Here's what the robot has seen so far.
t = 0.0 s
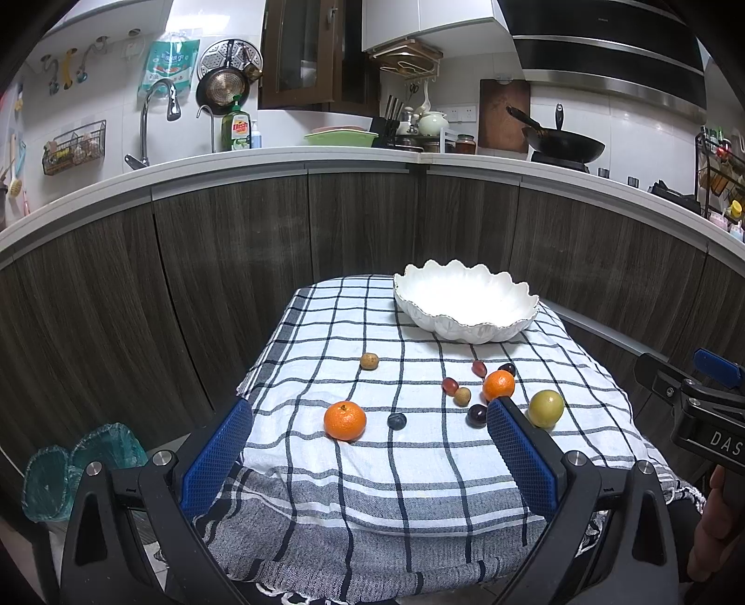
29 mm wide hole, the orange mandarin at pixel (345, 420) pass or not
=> No
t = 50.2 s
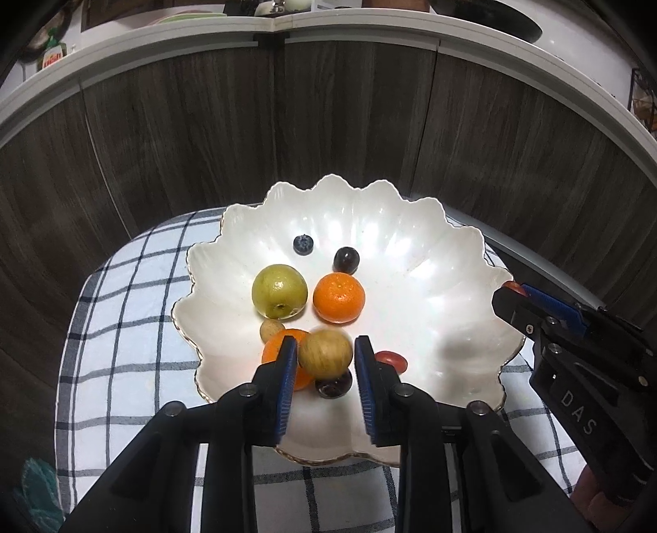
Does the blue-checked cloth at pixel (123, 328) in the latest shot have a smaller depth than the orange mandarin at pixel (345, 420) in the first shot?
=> Yes
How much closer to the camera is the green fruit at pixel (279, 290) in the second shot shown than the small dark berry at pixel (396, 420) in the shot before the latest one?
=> 114 mm
